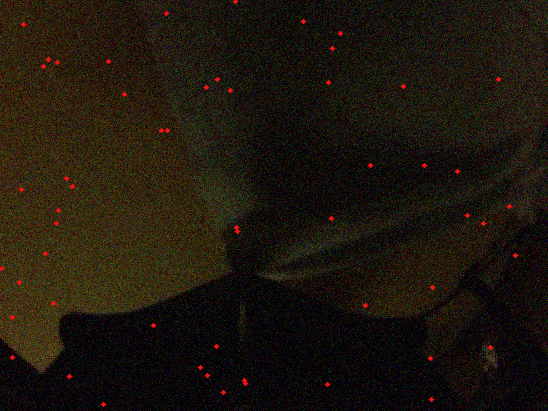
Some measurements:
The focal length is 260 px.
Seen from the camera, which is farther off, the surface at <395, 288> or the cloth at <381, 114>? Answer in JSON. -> {"result": "surface at <395, 288>"}
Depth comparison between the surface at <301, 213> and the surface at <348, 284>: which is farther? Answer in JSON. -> {"result": "surface at <348, 284>"}
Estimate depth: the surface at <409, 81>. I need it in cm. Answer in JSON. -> {"result_cm": 13.5}
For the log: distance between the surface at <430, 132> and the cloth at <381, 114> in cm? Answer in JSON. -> {"result_cm": 5.2}
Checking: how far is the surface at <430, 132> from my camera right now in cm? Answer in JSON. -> {"result_cm": 15.8}
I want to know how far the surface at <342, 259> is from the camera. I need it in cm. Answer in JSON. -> {"result_cm": 18.2}
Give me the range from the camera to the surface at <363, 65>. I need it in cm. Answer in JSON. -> {"result_cm": 12.2}
